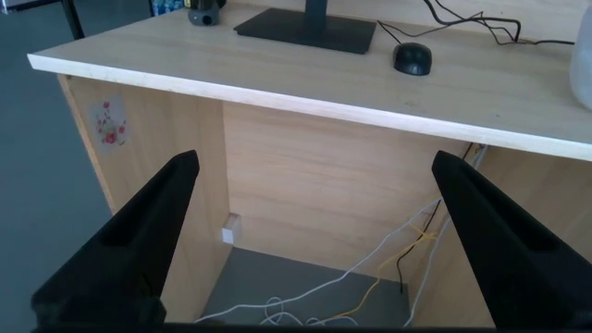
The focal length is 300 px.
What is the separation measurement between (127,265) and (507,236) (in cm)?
10.2

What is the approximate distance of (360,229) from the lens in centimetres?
104.6

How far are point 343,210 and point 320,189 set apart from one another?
115mm

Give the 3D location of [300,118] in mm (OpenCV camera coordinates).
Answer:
(17, -150, 836)

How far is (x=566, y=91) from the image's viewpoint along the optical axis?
1.321 ft

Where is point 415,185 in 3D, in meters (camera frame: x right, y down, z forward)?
(0.365, 0.038, 0.895)

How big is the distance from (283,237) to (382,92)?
0.879 m

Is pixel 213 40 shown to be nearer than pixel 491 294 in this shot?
No

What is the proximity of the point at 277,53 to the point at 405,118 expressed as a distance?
220mm

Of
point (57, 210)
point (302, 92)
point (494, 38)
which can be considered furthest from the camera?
point (57, 210)

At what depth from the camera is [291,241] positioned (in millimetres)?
1158

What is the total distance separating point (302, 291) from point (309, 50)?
2.974 feet

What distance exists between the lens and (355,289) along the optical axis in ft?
3.644

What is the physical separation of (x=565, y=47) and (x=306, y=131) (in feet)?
1.911

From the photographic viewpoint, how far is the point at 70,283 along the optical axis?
0.064 metres

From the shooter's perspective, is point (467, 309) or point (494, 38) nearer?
point (494, 38)

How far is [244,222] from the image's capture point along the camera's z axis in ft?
3.734

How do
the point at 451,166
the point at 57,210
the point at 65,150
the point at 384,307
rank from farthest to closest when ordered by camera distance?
the point at 65,150, the point at 57,210, the point at 384,307, the point at 451,166

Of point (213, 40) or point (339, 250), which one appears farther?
point (339, 250)

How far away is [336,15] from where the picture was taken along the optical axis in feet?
2.209

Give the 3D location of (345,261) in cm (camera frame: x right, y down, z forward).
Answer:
(19.9, 34.3, 115.9)

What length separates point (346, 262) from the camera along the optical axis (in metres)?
1.162

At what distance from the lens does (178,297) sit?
0.821 metres
